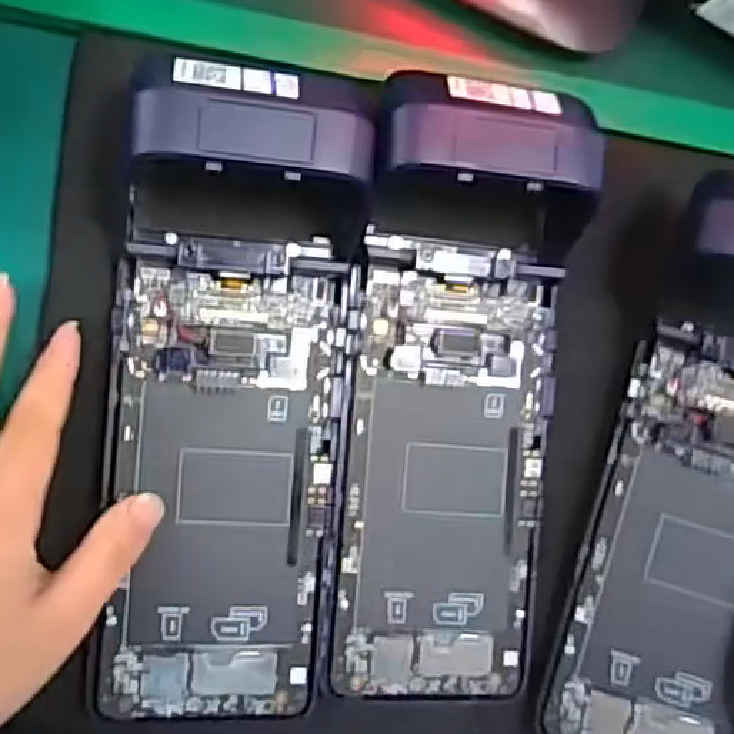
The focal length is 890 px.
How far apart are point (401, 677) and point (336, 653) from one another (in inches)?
1.03

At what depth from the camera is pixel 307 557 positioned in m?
0.319

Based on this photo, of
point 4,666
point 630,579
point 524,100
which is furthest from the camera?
point 630,579

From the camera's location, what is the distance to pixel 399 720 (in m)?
0.328

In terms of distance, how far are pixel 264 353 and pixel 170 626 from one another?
9.9 centimetres

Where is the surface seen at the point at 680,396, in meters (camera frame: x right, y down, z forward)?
(0.121, 0.011, 0.345)

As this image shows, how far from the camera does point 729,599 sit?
0.338 metres

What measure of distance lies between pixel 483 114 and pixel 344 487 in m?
0.139

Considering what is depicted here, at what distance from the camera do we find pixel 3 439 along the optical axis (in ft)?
0.925

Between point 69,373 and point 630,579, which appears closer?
point 69,373

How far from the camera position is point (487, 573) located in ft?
1.095

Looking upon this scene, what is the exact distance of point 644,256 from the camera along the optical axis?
0.361m

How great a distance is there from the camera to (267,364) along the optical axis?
31.4 centimetres

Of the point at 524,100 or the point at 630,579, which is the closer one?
the point at 524,100

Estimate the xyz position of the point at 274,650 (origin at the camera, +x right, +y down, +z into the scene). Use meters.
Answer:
(-0.033, 0.100, 0.316)

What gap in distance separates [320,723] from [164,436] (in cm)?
11.7

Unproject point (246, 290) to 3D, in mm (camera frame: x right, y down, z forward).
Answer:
(-43, -27, 313)

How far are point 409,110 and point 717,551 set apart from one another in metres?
0.201

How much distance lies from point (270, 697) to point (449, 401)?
12.3 centimetres

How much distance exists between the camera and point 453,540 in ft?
1.086

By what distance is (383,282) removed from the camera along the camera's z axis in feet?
1.066

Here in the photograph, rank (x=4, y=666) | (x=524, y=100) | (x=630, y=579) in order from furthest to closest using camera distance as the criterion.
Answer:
1. (x=630, y=579)
2. (x=524, y=100)
3. (x=4, y=666)

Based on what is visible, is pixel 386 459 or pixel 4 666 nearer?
pixel 4 666
